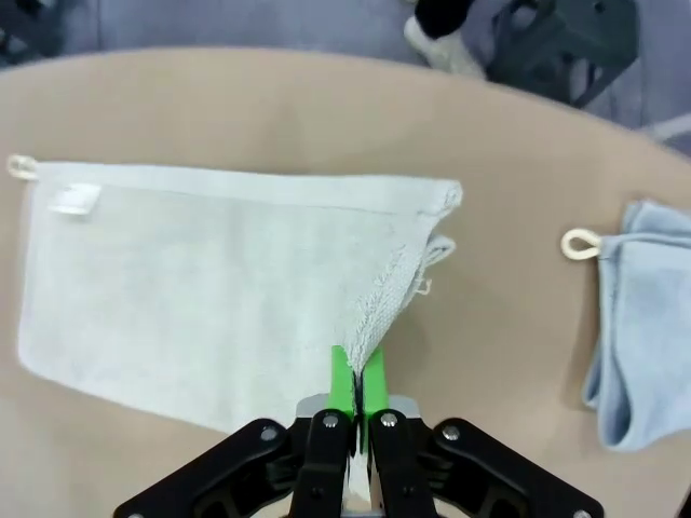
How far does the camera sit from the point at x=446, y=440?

0.094 m

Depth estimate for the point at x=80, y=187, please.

0.247 m

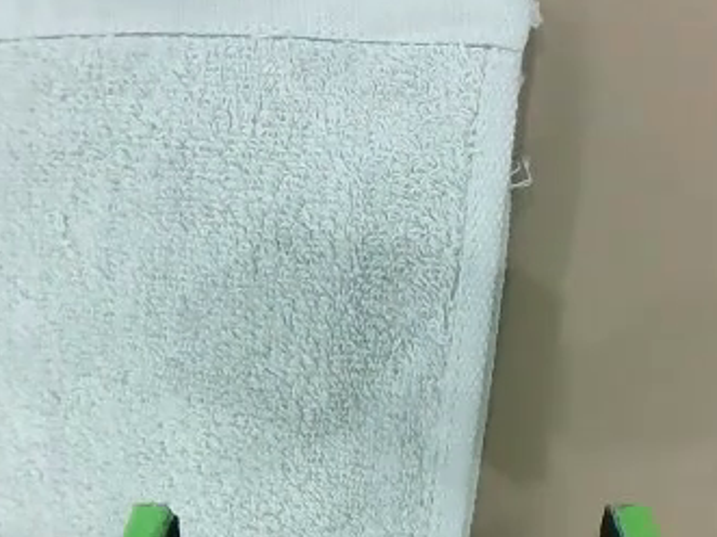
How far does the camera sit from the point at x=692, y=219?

0.152 m

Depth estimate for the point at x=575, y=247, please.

0.157 m

